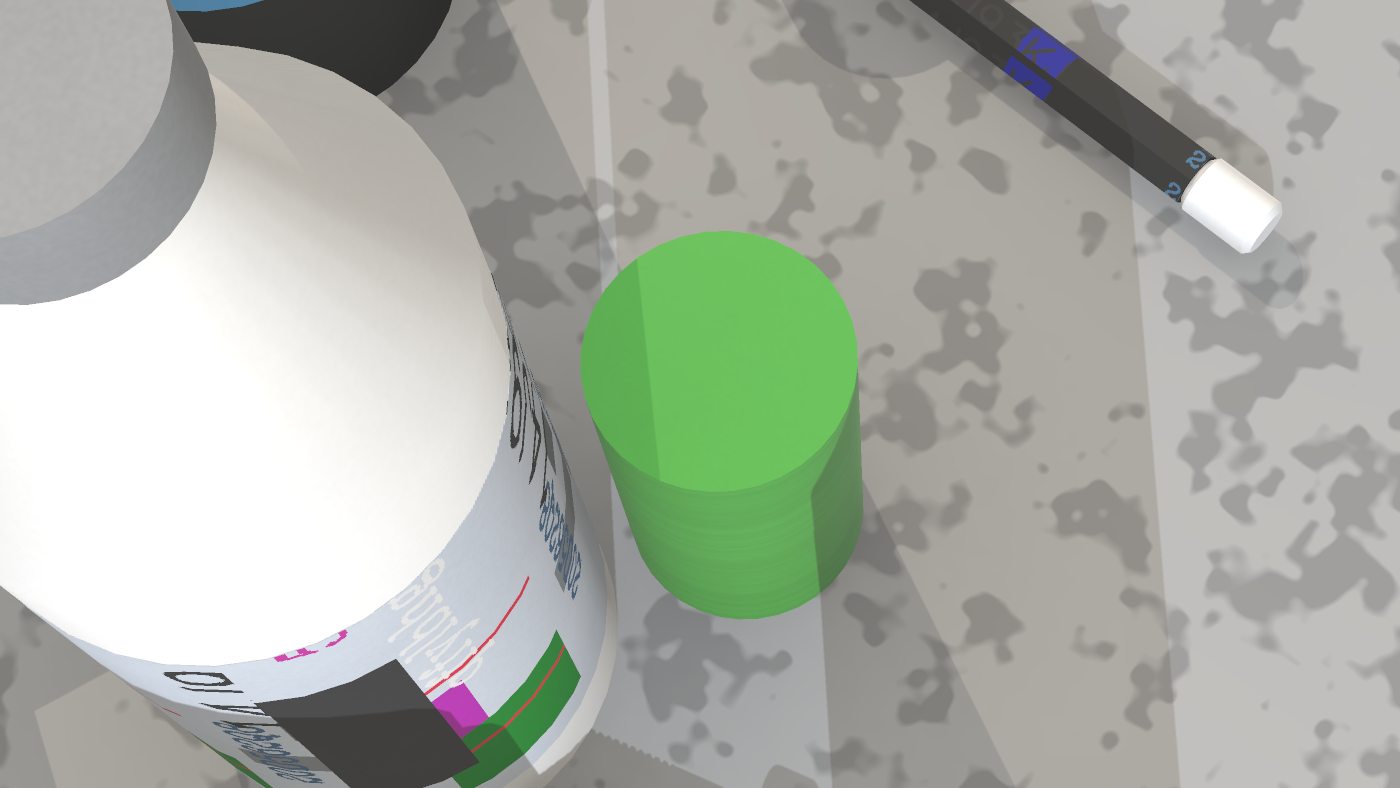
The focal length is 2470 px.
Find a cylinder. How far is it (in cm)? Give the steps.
Pixel: (730, 420)
Edge pixels: (596, 430), (859, 420)
Apparent span = sqrt((859 - 596)^2 + (430 - 420)^2) = 263 px
Physical span ≈ 3.3 cm
Distance from the camera = focal length * physical span / apparent span = 2470 * 3.3 / 263 = 31.0 cm
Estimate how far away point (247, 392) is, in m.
0.218
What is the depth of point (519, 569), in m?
0.282
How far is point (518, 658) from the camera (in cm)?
30.1
